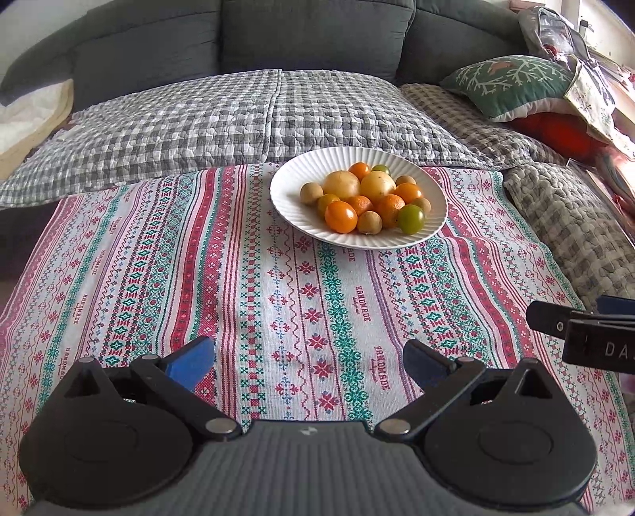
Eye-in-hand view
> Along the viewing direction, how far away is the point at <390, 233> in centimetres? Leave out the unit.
30.9
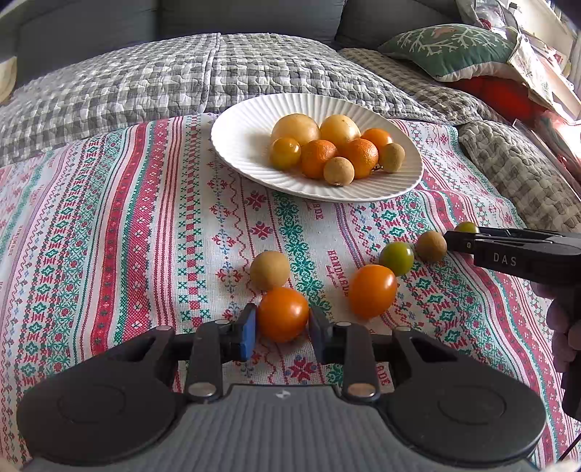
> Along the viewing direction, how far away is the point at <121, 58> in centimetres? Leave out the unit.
42.6
